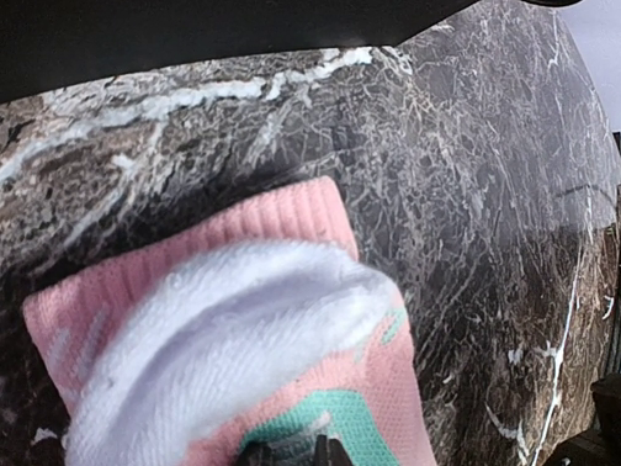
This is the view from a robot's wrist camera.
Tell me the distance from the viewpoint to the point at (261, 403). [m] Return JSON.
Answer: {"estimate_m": 0.085}
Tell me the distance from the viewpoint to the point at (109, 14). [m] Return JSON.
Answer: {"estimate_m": 0.062}
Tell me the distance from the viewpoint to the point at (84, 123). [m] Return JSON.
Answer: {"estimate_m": 0.084}
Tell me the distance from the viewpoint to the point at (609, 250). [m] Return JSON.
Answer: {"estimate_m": 0.351}
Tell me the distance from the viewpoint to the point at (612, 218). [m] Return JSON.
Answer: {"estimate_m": 0.384}
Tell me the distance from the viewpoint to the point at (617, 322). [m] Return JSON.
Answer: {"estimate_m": 0.352}
